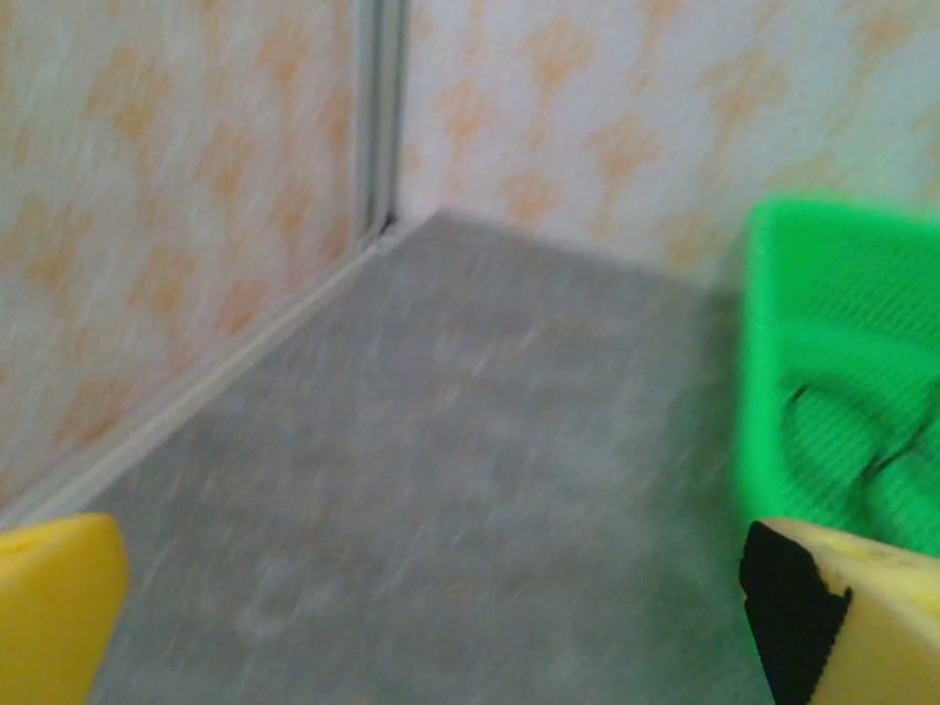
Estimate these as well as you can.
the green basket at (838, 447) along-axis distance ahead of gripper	23.9cm.
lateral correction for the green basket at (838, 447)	Right.
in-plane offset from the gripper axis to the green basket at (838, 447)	Right 24.6cm, down 15.9cm.
